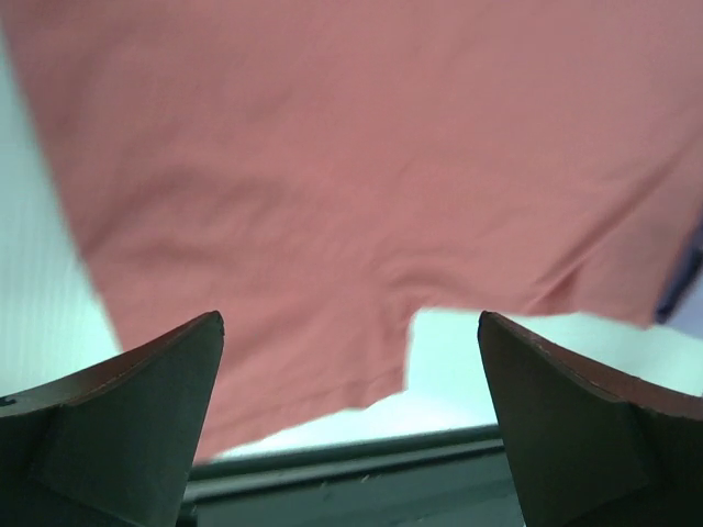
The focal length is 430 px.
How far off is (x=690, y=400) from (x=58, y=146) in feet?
0.825

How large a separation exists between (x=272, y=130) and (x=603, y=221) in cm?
31.4

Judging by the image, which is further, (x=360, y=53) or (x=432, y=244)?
(x=432, y=244)

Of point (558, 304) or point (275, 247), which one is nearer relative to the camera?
point (275, 247)

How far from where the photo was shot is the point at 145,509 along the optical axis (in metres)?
0.096

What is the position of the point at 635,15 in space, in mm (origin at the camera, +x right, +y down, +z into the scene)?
(225, -201, 333)

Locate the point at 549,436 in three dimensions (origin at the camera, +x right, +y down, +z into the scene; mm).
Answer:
(45, 36, 96)

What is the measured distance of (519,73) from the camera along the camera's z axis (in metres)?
0.303

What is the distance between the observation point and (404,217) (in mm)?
306

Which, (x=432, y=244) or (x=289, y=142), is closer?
(x=289, y=142)

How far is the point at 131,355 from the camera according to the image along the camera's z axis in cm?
10.4

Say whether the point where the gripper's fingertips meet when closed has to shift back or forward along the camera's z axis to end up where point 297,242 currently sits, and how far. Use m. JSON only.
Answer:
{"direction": "forward", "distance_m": 0.128}

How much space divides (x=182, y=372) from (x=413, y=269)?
0.756 feet

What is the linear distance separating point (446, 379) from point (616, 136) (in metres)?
0.256

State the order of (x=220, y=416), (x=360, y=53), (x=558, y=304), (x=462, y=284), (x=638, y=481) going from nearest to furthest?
(x=638, y=481)
(x=360, y=53)
(x=220, y=416)
(x=462, y=284)
(x=558, y=304)

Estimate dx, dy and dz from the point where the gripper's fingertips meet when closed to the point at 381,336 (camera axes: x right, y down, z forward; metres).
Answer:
(0.028, 0.031, 0.185)

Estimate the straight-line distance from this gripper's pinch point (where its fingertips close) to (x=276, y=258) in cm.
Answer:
13.5

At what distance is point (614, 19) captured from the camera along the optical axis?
32.5 centimetres

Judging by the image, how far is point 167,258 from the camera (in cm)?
24.6

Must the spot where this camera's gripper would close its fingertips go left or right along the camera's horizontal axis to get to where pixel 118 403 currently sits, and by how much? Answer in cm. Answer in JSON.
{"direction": "left", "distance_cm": 4.3}

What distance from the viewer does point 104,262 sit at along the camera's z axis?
23.3 cm

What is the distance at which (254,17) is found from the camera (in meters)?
0.224

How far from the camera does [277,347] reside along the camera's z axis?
29.8 cm

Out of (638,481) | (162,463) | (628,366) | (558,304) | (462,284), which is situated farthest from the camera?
(628,366)

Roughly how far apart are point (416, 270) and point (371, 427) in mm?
143

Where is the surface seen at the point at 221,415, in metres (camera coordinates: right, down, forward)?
(-0.086, 0.097, 0.298)

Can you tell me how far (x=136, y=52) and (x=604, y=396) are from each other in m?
0.235
